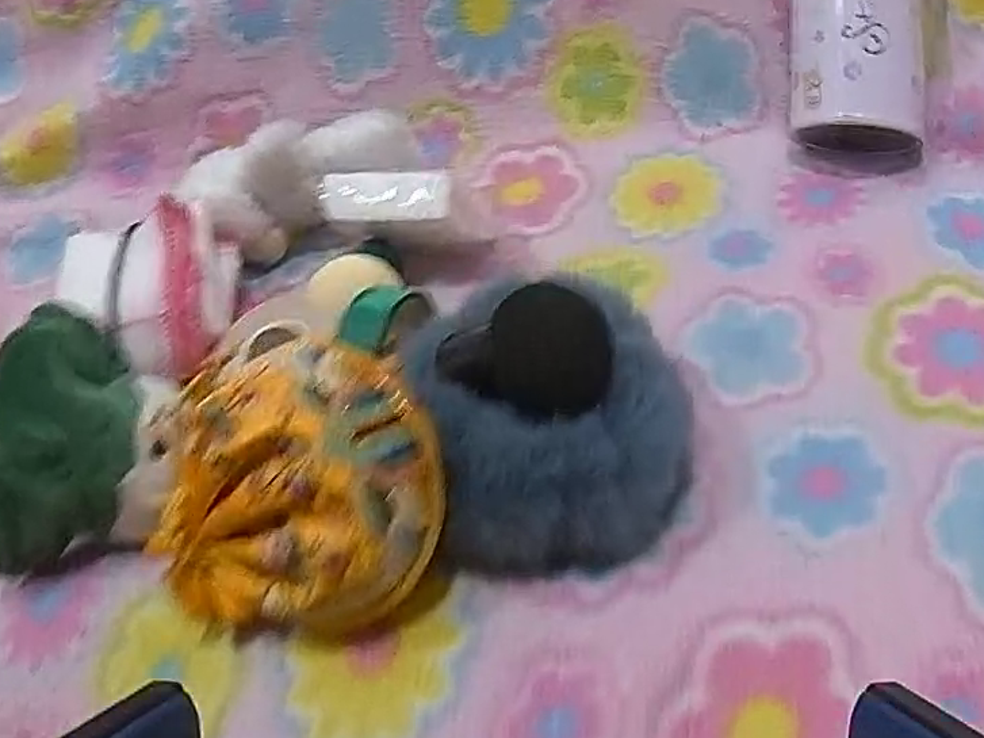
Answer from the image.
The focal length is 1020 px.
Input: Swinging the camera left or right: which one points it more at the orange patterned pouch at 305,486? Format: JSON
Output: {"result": "left"}
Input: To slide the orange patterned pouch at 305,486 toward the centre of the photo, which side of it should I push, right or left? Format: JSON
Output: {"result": "left"}
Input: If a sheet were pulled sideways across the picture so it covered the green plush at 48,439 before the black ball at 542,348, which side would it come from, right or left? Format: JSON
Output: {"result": "left"}
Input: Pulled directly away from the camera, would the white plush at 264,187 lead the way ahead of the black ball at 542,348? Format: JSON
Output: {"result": "yes"}
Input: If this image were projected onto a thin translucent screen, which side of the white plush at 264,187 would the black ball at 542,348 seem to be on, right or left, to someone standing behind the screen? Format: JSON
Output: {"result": "left"}
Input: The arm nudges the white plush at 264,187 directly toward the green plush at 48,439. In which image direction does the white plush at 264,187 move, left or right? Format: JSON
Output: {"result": "left"}
